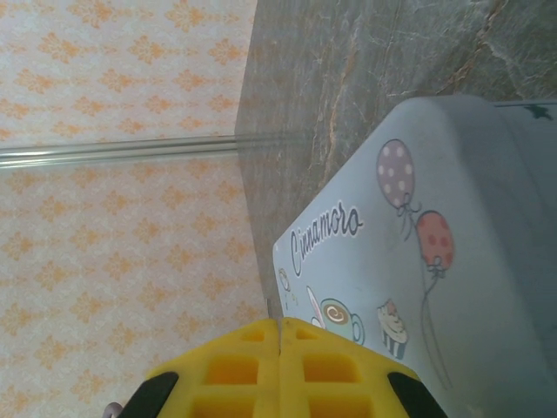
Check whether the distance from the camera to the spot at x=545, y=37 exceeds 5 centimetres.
Yes.
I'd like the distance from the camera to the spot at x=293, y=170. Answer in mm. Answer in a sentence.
From the viewpoint of this photo, the spot at x=293, y=170 is 402 millimetres away.
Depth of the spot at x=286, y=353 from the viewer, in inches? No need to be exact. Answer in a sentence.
The spot at x=286, y=353 has a depth from the camera of 3 inches.
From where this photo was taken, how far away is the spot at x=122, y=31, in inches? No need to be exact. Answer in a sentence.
The spot at x=122, y=31 sits 20 inches from the camera.
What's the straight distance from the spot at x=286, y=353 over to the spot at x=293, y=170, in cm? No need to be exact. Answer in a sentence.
In the real scene, the spot at x=286, y=353 and the spot at x=293, y=170 are separated by 34 centimetres, point to point.
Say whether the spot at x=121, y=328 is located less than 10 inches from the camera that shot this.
No.
